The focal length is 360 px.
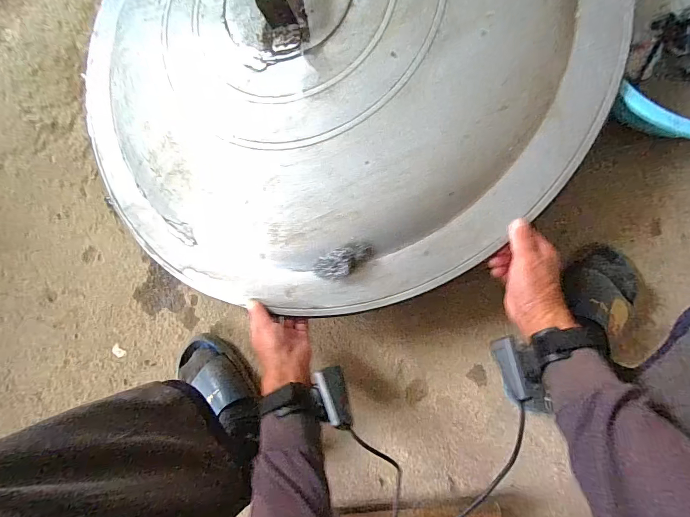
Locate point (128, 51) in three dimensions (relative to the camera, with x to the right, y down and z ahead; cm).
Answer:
(-34.4, -32.9, 58.0)

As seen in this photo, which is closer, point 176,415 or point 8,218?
point 176,415

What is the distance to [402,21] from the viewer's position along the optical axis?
1.453ft

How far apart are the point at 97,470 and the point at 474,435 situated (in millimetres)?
488

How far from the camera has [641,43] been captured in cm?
51.9

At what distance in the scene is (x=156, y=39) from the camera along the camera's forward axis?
548mm

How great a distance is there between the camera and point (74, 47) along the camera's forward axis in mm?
674

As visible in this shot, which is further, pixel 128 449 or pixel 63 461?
pixel 128 449

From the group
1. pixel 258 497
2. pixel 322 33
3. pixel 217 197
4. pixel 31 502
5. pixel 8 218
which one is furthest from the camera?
pixel 8 218

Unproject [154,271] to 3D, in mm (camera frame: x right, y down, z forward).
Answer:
(-336, 23, 642)

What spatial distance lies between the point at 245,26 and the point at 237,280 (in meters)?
0.355

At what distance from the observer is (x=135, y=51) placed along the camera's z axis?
57.1 centimetres

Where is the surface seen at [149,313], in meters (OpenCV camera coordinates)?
(-0.346, 0.098, 0.643)

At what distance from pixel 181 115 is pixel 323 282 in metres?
0.316

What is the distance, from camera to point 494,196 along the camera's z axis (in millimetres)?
456

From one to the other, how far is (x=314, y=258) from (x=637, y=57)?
21.39 inches

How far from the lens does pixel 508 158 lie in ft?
1.476

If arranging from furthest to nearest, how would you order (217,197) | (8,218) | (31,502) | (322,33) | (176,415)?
(8,218)
(217,197)
(322,33)
(176,415)
(31,502)

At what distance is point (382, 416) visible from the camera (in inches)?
22.75

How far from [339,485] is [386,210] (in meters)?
0.441

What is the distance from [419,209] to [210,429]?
1.235ft

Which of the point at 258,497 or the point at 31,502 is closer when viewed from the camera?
the point at 31,502

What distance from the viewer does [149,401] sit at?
412 mm
